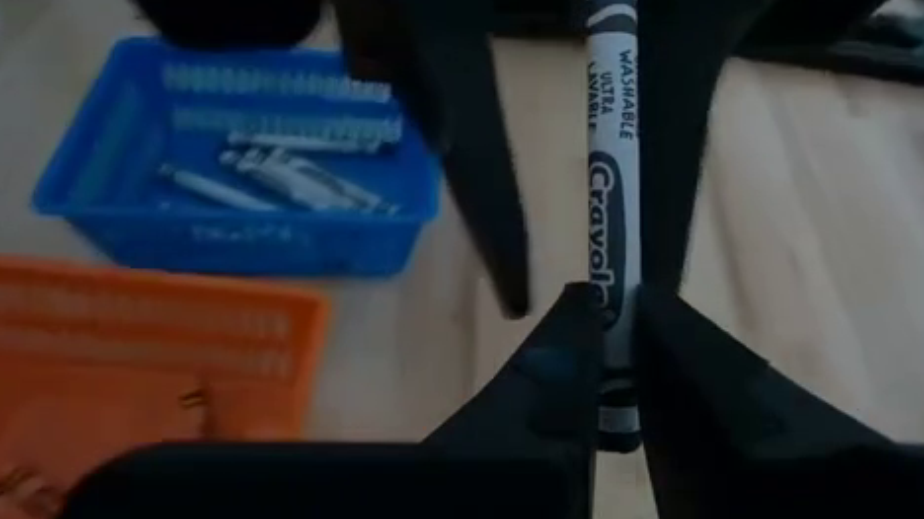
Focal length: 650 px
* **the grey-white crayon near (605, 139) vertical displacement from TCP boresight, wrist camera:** 29 mm up
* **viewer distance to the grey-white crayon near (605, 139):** 103 mm
